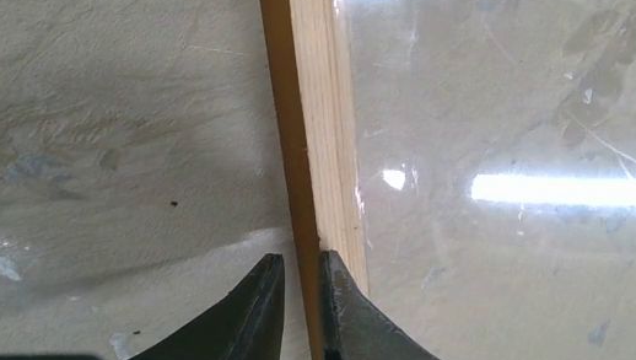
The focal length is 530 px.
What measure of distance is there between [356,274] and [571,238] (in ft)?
0.374

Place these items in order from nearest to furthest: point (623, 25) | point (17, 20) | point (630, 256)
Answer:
point (17, 20), point (623, 25), point (630, 256)

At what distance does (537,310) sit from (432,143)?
0.114m

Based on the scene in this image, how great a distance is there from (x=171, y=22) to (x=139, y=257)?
0.064m

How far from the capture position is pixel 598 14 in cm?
19.2

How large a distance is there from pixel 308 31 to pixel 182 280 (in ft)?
0.263

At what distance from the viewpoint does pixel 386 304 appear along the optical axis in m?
0.196

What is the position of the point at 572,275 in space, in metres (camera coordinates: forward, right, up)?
(0.244, 0.119, -0.045)

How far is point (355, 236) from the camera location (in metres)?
0.174

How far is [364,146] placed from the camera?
0.167 m

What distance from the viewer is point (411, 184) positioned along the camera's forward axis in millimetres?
181

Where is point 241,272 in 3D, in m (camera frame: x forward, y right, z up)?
(0.164, -0.024, -0.028)

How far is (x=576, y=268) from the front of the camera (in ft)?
0.799

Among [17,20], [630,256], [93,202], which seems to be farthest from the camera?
[630,256]

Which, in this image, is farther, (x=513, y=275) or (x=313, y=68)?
(x=513, y=275)

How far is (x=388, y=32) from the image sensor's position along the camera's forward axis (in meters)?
0.157

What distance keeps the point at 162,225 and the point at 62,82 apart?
0.046 m

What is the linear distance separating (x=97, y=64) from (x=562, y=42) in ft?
0.516

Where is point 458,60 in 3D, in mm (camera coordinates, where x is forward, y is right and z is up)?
(171, 46, 39)

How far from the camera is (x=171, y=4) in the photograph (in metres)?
0.128

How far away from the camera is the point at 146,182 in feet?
0.463

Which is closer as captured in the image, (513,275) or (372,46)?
(372,46)

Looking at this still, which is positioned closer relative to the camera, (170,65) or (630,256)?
(170,65)
